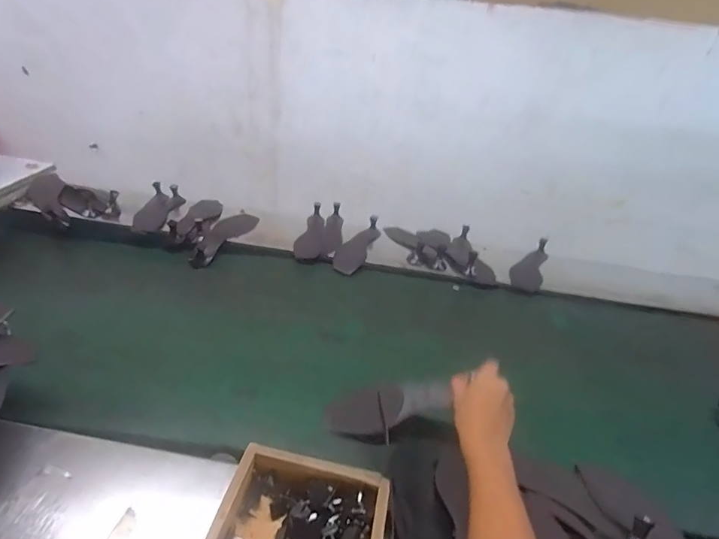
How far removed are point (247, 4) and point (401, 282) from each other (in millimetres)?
1276

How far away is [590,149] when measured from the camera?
180.3 centimetres

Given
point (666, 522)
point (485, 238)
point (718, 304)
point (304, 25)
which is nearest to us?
point (666, 522)

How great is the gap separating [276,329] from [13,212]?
0.796 meters

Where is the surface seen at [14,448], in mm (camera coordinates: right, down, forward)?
(-464, 241, 535)

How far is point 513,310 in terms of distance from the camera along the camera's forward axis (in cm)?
99.7

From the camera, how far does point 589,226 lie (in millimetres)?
1920

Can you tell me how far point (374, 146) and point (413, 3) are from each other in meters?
0.529

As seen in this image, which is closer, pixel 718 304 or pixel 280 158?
pixel 718 304

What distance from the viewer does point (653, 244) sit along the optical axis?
190.2cm

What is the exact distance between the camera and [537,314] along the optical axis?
989 mm

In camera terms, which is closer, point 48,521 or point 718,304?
point 48,521

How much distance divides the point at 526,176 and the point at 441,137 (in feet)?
1.317

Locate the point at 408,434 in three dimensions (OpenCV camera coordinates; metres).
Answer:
(0.067, 0.230, 0.596)

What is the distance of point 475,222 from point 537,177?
12.21 inches

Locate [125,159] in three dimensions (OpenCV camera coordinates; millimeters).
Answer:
(-1040, -486, 1849)

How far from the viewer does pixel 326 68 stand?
1.712 meters

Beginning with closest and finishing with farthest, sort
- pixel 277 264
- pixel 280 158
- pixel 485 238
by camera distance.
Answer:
pixel 277 264 < pixel 280 158 < pixel 485 238

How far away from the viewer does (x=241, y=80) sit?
5.729 ft

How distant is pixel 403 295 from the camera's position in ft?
3.223

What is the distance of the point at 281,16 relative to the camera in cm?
160.9

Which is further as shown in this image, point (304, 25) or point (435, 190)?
point (435, 190)

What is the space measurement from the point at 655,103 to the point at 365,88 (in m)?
1.071
